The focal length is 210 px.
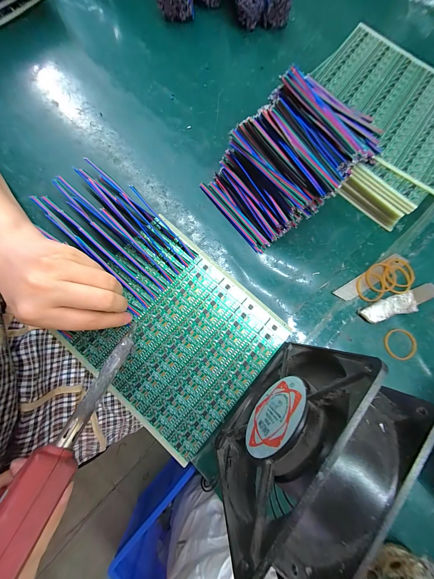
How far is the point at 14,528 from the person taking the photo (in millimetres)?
112

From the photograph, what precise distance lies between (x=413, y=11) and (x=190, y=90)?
40.2 centimetres

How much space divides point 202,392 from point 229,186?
22.3 cm

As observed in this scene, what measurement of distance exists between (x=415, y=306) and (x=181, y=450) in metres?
0.286

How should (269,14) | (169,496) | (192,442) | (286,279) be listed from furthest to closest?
(169,496) → (269,14) → (286,279) → (192,442)

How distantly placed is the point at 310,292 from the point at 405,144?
20.3cm

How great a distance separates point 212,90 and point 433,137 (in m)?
0.274

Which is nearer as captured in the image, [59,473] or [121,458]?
[59,473]

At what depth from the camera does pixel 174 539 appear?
1.904 ft

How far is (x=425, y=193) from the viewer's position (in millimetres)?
231

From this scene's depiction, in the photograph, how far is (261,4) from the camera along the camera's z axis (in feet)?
0.938

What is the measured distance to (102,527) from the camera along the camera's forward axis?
0.800 m

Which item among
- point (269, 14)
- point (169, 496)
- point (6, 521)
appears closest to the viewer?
point (6, 521)

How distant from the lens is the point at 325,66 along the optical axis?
0.259 meters

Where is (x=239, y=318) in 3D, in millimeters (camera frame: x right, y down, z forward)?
(24, 31, 225)

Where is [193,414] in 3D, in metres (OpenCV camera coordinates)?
(-0.022, 0.120, 0.203)

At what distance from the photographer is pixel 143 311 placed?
221 mm

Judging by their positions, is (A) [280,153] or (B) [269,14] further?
(B) [269,14]

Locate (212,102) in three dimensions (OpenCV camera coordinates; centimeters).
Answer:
(-0.6, -24.4, 27.7)

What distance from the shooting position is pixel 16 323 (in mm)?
249

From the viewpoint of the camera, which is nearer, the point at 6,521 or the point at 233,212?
the point at 6,521

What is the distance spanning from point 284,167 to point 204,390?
0.747 feet

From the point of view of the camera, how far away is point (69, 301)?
159 mm
